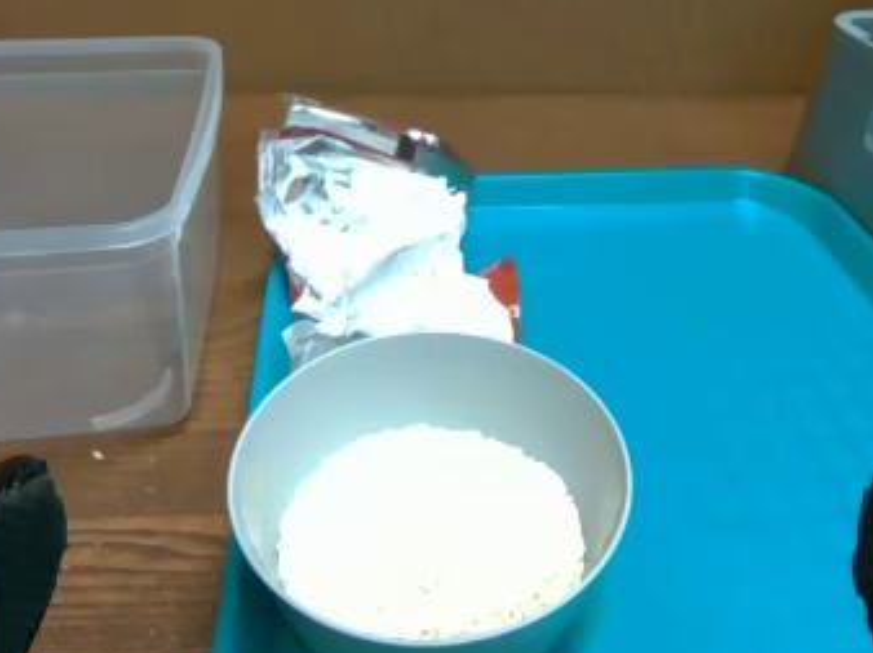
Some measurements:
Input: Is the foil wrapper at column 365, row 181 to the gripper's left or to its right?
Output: Left, as far as I can tell.
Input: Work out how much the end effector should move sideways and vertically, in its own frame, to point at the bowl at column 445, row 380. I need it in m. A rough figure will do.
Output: The alignment correction needed for the bowl at column 445, row 380 in the gripper frame is 0.01 m to the left and 0.12 m down.
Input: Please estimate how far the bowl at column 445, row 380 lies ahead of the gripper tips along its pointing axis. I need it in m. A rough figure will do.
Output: Estimated 0.17 m.
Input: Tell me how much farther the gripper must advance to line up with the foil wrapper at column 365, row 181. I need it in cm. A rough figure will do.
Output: About 28 cm.
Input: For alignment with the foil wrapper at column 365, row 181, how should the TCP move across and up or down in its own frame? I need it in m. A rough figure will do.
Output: It's 0.05 m to the left and 0.09 m down in the gripper's frame.
